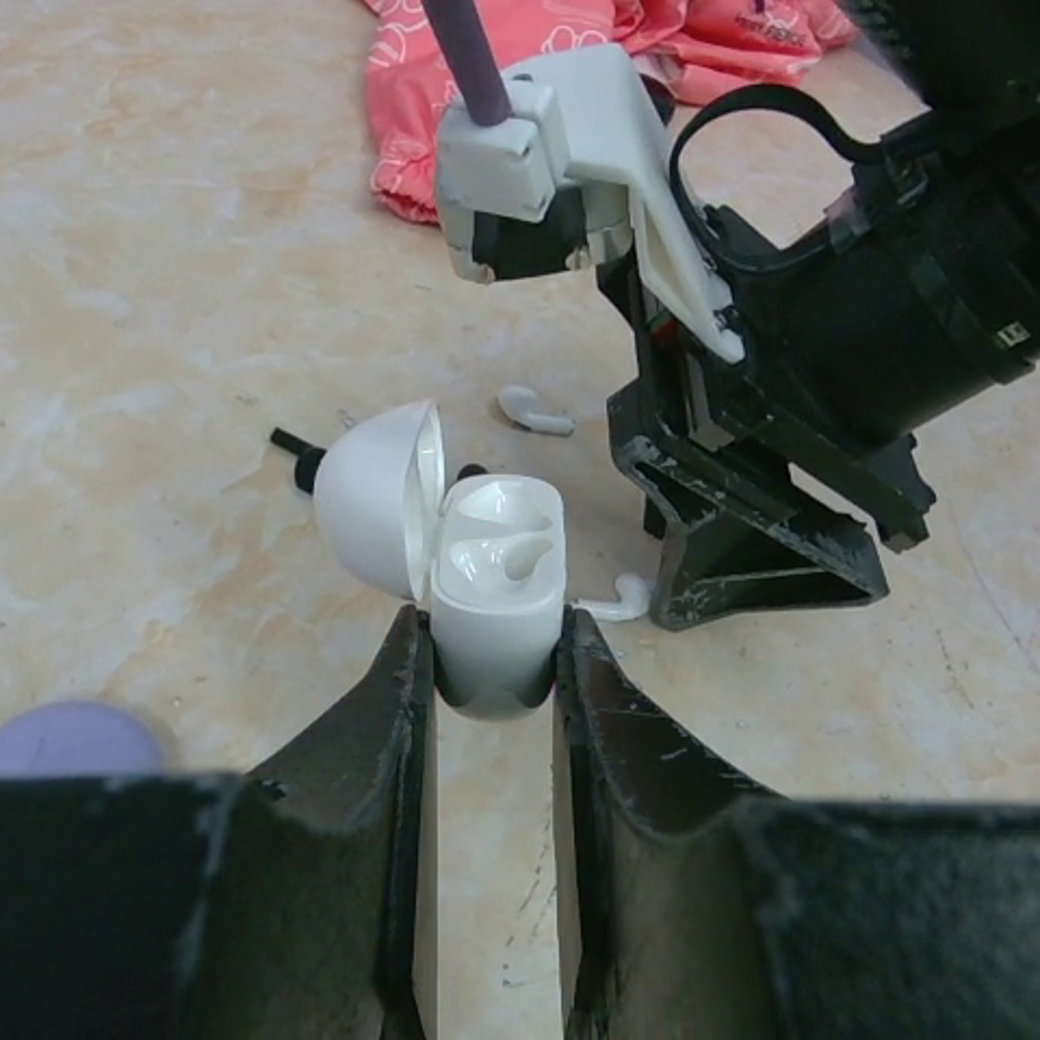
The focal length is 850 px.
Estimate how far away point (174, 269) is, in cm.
35.5
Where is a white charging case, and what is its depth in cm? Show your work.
Location: (475, 553)
Opposite edges: (367, 420), (551, 661)
Size in the image = sqrt((551 - 367)^2 + (661 - 420)^2) = 303 px
True size ≈ 4.7 cm
Depth = focal length * true size / size in the image = 850 * 4.7 / 303 = 13.2 cm
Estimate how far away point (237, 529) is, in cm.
28.5
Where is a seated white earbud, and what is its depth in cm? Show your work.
Location: (518, 401)
Opposite edges: (503, 391), (564, 437)
Size in the image = sqrt((564 - 503)^2 + (437 - 391)^2) = 76 px
True size ≈ 3.0 cm
Depth = focal length * true size / size in the image = 850 * 3.0 / 76 = 33.6 cm
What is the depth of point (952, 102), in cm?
15.2
